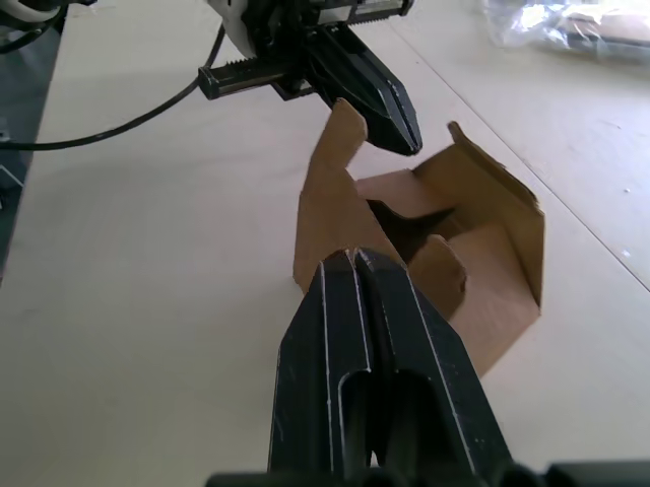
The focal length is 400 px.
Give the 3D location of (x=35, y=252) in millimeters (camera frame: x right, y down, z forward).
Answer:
(-181, 7, 252)

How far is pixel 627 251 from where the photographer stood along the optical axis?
0.27m

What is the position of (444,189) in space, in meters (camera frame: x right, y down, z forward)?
(0.058, -0.025, 0.193)

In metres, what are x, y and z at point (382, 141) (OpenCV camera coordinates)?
(0.028, -0.046, 0.187)

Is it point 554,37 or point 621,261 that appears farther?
point 554,37

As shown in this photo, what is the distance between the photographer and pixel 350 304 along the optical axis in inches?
2.77

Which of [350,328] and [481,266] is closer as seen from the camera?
[350,328]

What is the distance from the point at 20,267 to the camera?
0.24 meters

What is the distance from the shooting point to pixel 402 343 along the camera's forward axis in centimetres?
6.3

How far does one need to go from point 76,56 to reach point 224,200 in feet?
0.90

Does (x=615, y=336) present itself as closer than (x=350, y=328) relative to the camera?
No

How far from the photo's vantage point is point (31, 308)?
22.5 centimetres

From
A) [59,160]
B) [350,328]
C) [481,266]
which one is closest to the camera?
[350,328]

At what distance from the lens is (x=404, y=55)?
1.456ft

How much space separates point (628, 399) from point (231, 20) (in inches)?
10.93

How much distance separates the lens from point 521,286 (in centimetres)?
16.6

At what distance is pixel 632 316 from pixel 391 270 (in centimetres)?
23.3

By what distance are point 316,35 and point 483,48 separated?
1.141ft

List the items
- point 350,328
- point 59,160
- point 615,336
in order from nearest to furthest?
point 350,328 → point 615,336 → point 59,160

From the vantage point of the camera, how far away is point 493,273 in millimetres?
161

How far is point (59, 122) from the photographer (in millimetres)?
334

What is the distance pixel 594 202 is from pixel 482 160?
18.5cm
